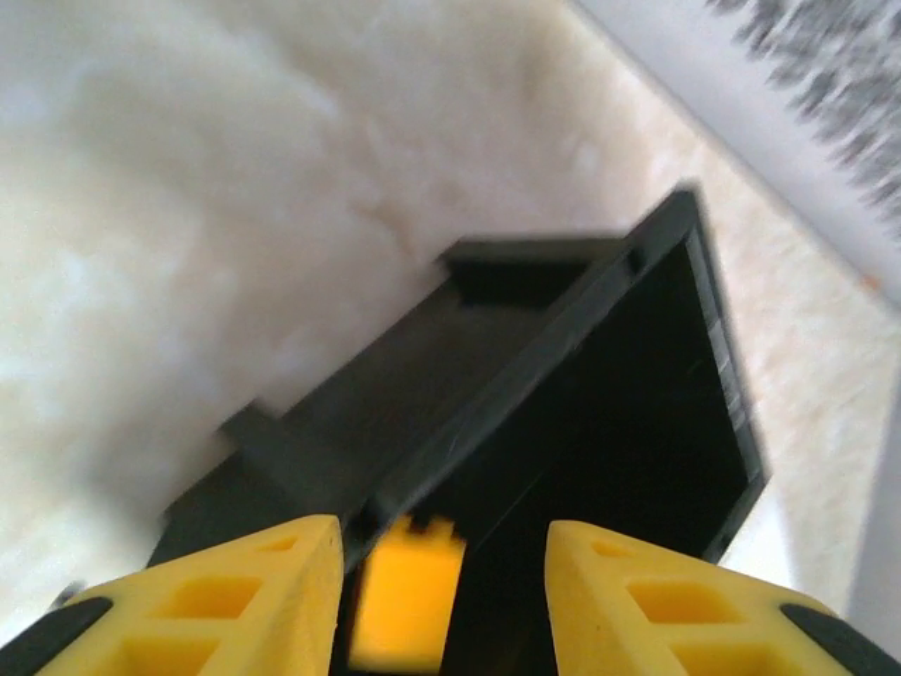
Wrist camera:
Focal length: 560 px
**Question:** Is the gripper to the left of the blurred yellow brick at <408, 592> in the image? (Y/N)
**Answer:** N

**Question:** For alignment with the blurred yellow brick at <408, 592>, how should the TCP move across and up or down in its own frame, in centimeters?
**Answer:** Left: 1.2 cm and down: 7.9 cm

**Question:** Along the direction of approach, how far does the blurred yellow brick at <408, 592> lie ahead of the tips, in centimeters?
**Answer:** Roughly 5.6 cm

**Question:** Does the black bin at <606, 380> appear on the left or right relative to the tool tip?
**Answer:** Right

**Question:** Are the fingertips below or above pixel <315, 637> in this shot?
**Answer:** Above

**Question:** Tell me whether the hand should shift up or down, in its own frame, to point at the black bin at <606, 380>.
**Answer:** Down

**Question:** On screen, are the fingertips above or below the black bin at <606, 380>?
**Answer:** Below

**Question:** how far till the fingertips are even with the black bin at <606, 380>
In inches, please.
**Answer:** Roughly 4.8 in

